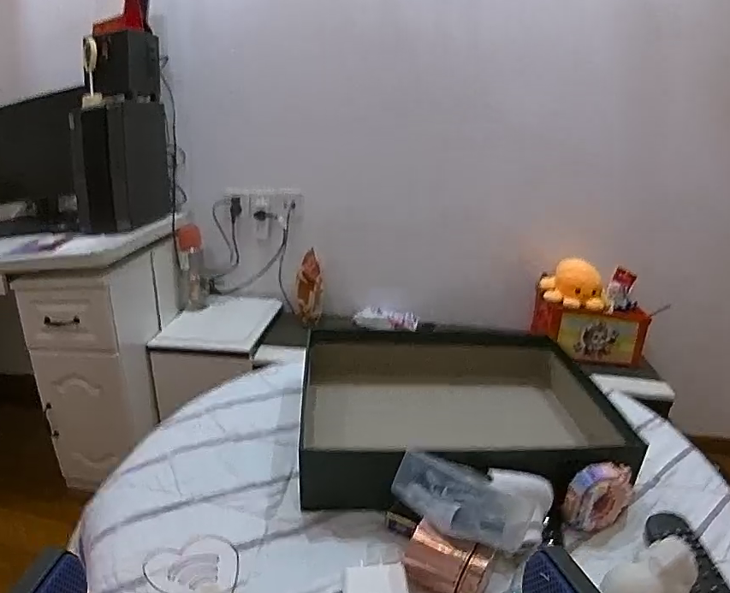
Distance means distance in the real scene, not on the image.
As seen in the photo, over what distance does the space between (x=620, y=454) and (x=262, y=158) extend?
4.648 ft

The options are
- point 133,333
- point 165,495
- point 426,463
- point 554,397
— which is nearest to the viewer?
point 426,463

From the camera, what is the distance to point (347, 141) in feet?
5.07

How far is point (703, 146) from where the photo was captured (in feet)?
4.73

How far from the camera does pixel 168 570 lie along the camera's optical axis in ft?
0.92

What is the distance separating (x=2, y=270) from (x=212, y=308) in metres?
0.67

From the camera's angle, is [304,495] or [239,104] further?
[239,104]

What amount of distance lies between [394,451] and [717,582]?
26.0 cm

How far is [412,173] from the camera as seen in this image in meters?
1.56

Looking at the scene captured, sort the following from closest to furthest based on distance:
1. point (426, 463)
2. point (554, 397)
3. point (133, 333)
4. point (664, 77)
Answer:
point (426, 463)
point (554, 397)
point (133, 333)
point (664, 77)

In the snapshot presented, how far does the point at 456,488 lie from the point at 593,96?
1524mm

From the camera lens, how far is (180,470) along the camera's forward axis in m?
0.38

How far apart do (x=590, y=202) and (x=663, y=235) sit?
28.6 centimetres

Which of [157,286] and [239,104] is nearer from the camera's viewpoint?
[157,286]

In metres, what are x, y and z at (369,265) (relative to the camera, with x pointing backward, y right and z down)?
(-1.646, 0.014, -0.096)

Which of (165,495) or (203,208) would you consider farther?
(203,208)

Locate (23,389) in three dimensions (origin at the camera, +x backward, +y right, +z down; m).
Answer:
(-1.860, -1.431, 0.341)

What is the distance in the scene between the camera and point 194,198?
1622 millimetres

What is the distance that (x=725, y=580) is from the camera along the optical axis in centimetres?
26.6

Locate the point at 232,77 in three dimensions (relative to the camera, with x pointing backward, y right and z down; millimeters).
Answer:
(-1506, -383, -695)

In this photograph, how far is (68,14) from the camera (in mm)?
1461

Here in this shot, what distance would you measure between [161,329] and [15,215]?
790 mm

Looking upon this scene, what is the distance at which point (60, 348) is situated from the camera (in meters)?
1.19
